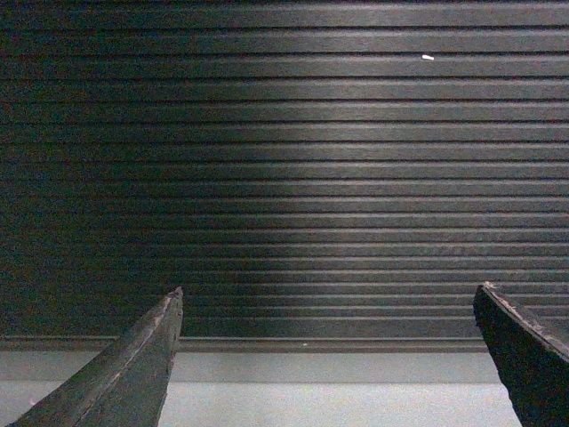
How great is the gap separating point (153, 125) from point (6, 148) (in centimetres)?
20.0

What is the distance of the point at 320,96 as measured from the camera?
1.226 feet

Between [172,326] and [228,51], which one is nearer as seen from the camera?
[172,326]

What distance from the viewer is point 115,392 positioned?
6.9 cm

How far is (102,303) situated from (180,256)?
15.1 cm

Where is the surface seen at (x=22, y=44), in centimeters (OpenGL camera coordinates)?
(-27.5, 18.0, -36.4)

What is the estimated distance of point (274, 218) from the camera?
1.508ft

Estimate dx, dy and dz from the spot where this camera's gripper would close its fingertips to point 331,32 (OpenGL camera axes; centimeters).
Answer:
(3.0, 20.8, -24.9)

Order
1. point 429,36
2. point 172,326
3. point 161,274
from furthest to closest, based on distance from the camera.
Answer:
point 161,274 → point 429,36 → point 172,326

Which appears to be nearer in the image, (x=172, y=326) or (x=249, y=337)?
(x=172, y=326)

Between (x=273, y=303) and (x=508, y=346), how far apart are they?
1.401 ft

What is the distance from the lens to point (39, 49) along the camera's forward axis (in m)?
0.364

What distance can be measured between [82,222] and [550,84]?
22.05 inches

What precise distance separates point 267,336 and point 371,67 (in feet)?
1.237

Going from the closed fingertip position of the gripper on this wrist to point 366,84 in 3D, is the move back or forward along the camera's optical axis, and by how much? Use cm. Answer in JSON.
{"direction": "forward", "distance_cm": 26.7}

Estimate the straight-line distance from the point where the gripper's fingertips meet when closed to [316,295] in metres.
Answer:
0.403

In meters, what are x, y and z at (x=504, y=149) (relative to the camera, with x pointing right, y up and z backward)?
(0.248, 0.084, -0.415)

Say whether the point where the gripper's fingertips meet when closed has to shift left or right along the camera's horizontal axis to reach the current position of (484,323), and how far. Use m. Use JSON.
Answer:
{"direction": "right", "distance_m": 0.041}

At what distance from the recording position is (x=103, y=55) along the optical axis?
1.194ft

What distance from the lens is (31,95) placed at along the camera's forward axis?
1.273 feet

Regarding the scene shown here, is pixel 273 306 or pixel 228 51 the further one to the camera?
pixel 273 306

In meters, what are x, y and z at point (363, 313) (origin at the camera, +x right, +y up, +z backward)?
(0.099, -0.130, -0.498)

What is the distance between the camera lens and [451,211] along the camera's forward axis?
0.458m

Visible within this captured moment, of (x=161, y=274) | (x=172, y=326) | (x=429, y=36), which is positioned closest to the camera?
(x=172, y=326)

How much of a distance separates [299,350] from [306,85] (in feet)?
1.226

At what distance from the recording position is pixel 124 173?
1.392ft

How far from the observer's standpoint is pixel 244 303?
49.1 centimetres
